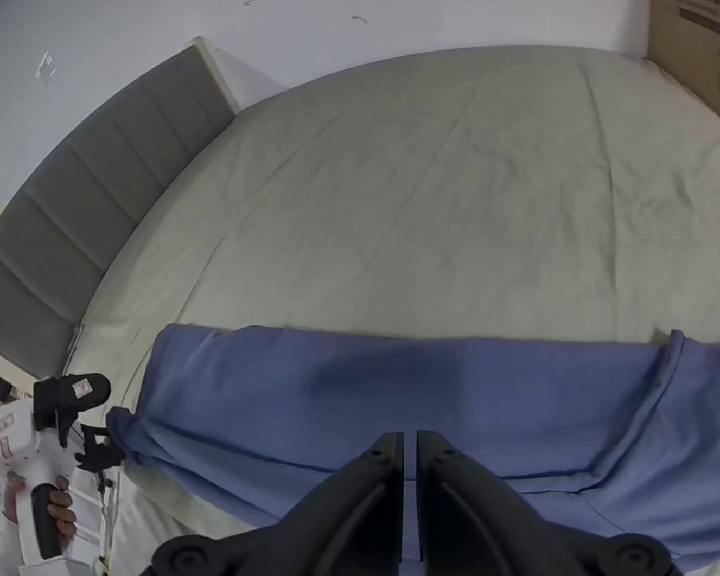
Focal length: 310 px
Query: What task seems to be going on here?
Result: Someone seems to be using grippers to spread or fold a cloth.
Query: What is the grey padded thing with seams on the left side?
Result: It looks like the headboard of a bed.
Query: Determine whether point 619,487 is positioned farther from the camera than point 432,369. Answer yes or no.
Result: No.
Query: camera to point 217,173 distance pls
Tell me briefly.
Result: Seen from the camera, point 217,173 lies at a depth of 25.5 in.
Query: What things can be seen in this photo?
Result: There is a bed with a pale sheet, a grey headboard, a blue cloth, a white and black hand-held gripper, a hand, a pale wall, a brown wooden-looking object in the corner, and dark gripper fingers at the bottom edge.
